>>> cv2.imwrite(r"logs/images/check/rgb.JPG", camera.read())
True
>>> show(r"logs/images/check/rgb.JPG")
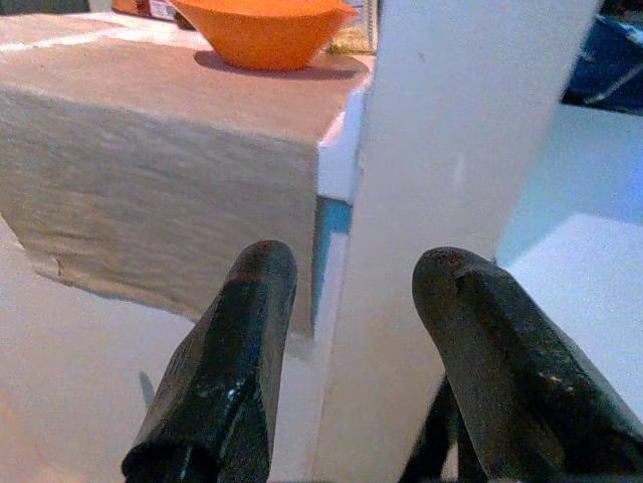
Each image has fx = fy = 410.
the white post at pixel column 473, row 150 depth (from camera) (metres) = 0.220
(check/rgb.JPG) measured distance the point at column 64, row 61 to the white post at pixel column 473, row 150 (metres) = 0.373
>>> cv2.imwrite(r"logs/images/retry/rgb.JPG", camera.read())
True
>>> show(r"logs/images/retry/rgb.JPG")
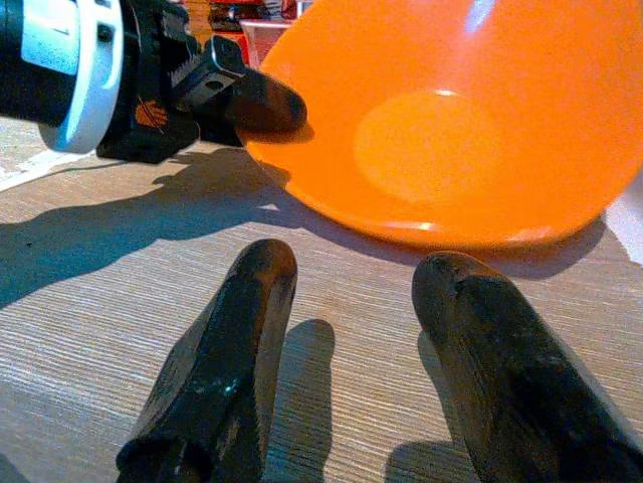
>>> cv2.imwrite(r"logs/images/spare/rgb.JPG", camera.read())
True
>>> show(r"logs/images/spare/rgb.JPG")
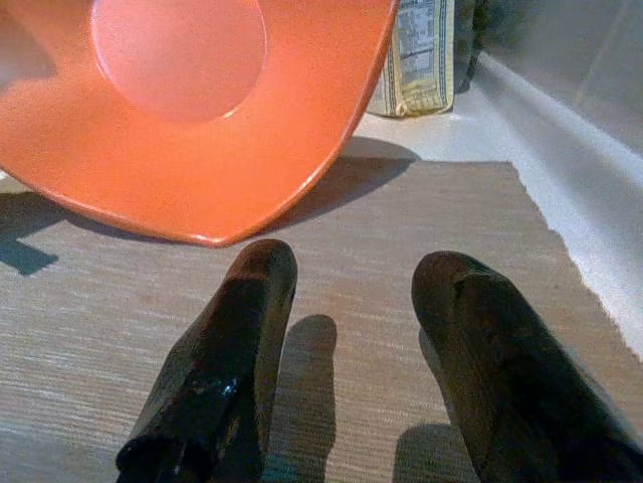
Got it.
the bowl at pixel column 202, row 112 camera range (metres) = 0.220
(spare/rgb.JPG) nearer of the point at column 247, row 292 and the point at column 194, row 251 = point at column 247, row 292
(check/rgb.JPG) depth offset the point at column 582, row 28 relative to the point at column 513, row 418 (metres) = 0.116
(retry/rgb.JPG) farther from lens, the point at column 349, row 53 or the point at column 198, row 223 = point at column 349, row 53
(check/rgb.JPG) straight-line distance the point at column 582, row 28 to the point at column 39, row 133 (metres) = 0.361
